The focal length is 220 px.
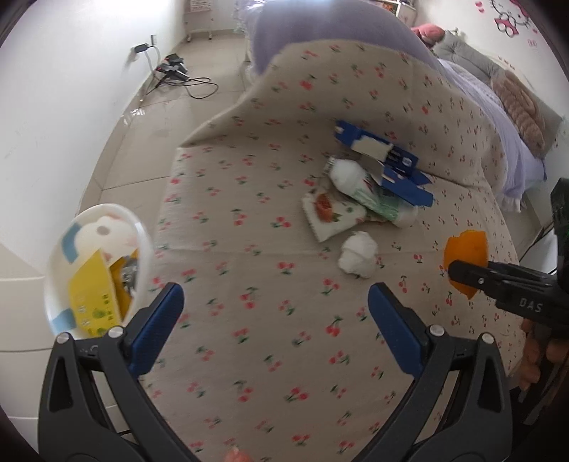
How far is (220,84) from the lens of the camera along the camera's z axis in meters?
1.031

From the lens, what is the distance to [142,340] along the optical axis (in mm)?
60

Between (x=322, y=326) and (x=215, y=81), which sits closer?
(x=322, y=326)

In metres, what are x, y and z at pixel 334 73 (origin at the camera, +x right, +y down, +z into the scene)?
(0.062, -0.159, 0.186)

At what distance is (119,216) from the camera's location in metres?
0.211

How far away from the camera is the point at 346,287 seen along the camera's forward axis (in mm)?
183

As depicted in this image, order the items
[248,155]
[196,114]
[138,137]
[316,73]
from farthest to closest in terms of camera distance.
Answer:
[196,114]
[138,137]
[248,155]
[316,73]

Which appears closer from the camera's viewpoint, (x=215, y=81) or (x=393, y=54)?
(x=393, y=54)

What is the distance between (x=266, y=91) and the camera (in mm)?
202

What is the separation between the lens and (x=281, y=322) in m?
0.163

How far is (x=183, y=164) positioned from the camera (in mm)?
237

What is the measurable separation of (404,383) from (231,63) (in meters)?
1.779

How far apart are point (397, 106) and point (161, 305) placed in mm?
280

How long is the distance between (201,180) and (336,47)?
21.5 cm

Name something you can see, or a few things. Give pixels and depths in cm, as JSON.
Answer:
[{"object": "small crumpled white tissue", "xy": [357, 254], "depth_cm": 18.0}, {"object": "cherry-print cloth", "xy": [270, 306], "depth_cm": 17.0}, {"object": "white plastic bottle", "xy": [359, 185], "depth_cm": 20.3}, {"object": "round white plastic bin", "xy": [94, 274], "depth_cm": 21.1}, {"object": "torn blue cardboard box", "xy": [384, 160], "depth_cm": 20.5}, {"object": "flat snack wrapper", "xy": [331, 217], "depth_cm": 20.6}]

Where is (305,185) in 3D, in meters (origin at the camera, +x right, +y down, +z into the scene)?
(0.033, -0.042, 0.239)

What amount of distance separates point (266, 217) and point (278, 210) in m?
0.015

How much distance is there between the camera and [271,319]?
0.164m
